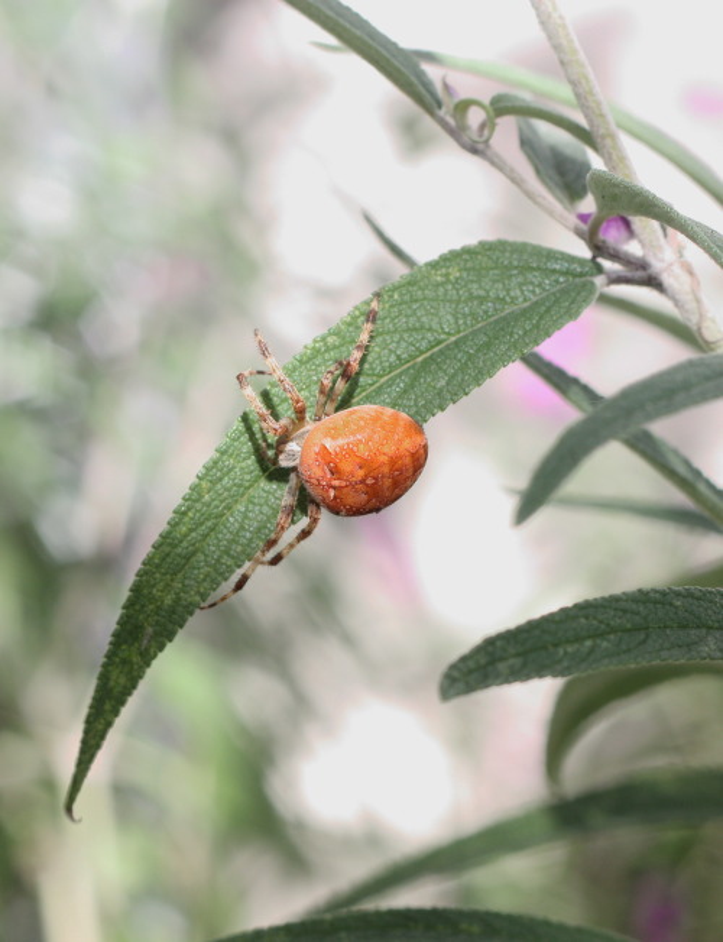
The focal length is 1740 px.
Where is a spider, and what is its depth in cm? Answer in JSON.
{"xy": [331, 450], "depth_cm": 19.7}
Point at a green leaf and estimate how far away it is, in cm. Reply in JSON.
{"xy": [395, 372], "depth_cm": 15.9}
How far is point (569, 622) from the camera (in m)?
0.15
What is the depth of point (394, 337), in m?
0.16
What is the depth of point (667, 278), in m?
0.16
